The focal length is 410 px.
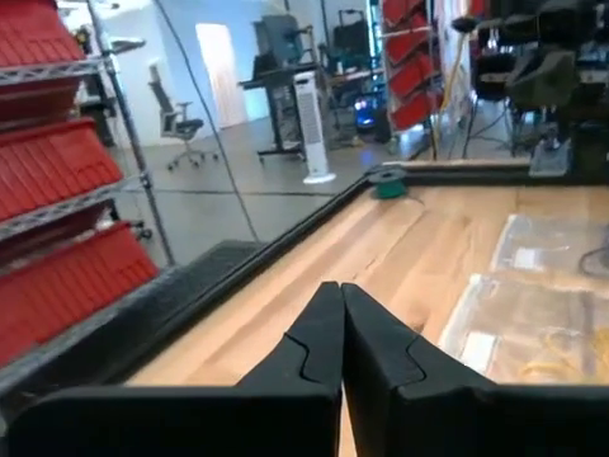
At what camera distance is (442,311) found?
0.396 m

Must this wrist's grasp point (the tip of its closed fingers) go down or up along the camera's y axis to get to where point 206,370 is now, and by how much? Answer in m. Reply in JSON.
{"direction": "down", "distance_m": 0.108}

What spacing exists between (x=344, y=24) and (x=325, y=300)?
17.045 feet

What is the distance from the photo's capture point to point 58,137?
113.3cm

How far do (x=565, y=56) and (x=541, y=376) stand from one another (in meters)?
0.367

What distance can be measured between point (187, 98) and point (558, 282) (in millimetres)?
5651

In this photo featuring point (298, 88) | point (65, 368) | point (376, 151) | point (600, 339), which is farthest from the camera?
point (376, 151)

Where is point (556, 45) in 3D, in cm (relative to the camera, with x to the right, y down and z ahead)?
(30.7, -22.3, 49.7)

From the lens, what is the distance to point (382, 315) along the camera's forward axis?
83 millimetres

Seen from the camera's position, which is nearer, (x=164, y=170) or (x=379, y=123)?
(x=379, y=123)

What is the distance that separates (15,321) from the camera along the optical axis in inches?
41.20

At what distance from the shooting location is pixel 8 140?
103.6 centimetres

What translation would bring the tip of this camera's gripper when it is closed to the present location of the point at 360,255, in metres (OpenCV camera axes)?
(0.064, 0.016, 0.430)

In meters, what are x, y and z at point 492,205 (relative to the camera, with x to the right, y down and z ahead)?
(0.287, -0.036, 0.624)

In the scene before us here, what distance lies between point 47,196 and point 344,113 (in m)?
4.295

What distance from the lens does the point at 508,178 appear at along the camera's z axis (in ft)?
2.255

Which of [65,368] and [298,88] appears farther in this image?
[298,88]

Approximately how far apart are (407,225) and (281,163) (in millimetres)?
4317

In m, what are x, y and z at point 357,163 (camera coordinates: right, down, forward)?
(0.539, -0.670, 4.233)

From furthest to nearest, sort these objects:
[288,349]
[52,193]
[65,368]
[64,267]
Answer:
1. [64,267]
2. [52,193]
3. [65,368]
4. [288,349]

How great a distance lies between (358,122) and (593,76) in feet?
14.712

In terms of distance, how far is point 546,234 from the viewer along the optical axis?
50.7cm

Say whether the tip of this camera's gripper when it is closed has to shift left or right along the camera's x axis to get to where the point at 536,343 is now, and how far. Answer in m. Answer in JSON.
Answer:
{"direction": "right", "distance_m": 0.180}

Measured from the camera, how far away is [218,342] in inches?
16.06

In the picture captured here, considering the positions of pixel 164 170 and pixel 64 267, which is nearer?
pixel 64 267

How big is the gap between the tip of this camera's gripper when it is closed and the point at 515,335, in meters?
0.300

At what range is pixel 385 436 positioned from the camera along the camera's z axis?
0.216ft
